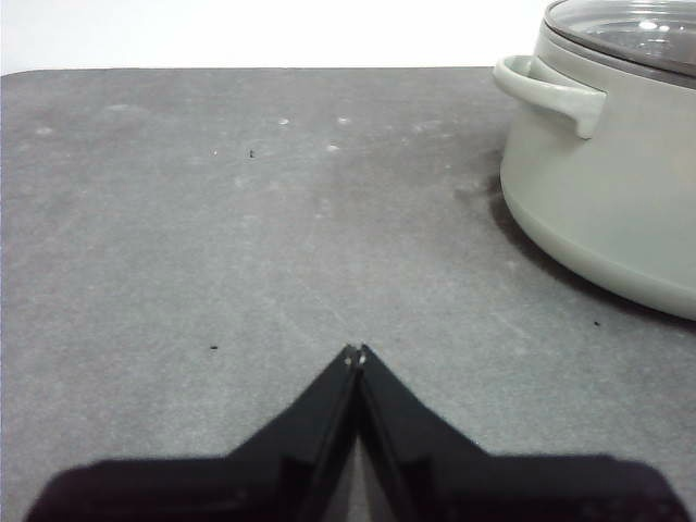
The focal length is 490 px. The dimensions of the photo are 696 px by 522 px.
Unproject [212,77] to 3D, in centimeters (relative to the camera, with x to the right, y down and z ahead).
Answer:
(-18.5, -23.8, 64.0)

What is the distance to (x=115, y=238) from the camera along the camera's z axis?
34.7 centimetres

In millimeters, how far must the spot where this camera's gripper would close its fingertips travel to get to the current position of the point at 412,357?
147

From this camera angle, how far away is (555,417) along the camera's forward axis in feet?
0.779

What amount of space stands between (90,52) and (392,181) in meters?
0.488

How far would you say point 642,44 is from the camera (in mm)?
365

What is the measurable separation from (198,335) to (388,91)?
0.443 m

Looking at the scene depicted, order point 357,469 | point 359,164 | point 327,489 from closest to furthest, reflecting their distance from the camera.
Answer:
point 327,489
point 357,469
point 359,164

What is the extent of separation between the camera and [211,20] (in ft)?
2.121

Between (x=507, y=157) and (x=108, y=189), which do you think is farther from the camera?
(x=108, y=189)

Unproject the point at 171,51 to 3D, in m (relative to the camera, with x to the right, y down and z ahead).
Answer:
(-0.247, -0.281, 0.663)

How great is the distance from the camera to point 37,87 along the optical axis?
59.6cm

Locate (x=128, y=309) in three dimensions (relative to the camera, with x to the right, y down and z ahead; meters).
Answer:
(-0.133, 0.028, 0.290)

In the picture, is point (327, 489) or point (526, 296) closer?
point (327, 489)

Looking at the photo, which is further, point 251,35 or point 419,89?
point 251,35

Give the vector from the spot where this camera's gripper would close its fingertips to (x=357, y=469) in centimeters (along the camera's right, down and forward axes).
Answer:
(-0.1, 5.9, 8.8)

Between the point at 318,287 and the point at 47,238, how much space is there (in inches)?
7.72

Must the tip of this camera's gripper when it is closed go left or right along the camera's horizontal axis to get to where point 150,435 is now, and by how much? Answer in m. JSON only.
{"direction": "left", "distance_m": 0.094}

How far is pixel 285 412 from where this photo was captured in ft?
0.304

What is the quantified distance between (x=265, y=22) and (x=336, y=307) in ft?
1.673

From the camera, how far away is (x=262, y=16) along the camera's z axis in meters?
0.652

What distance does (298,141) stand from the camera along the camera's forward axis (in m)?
0.486

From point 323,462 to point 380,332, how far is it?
20.1cm

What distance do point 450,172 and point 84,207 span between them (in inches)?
11.84

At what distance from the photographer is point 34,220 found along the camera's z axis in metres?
0.362

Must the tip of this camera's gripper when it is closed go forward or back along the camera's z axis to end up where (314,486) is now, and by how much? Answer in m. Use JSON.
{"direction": "back", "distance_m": 0.049}

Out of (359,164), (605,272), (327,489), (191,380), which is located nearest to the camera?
(327,489)
